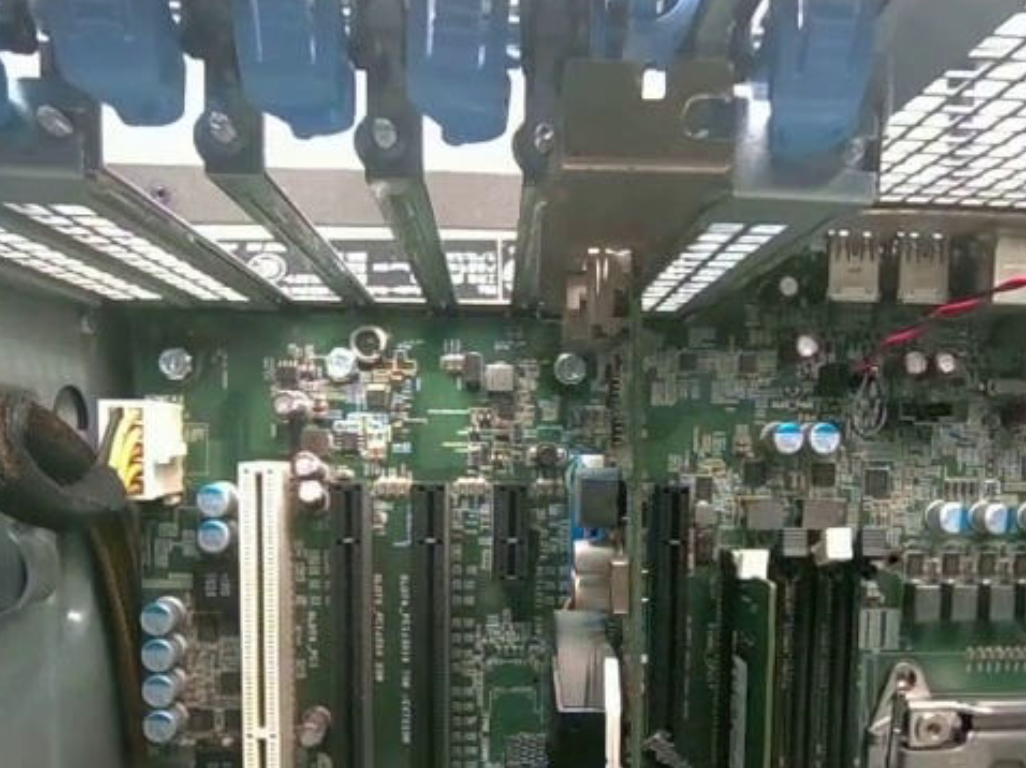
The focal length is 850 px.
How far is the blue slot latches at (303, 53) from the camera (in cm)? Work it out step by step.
Real size ≈ 1.2 cm
Endpoints: (238, 63), (345, 48)
Size in the image = √((345 - 238)² + (63 - 48)²) = 108 px
Distance from the camera = focal length × real size / size in the image = 850 × 1.2 / 108 = 9.4 cm
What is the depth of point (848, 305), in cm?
21.5
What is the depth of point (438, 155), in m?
0.108
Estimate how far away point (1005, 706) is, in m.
0.228
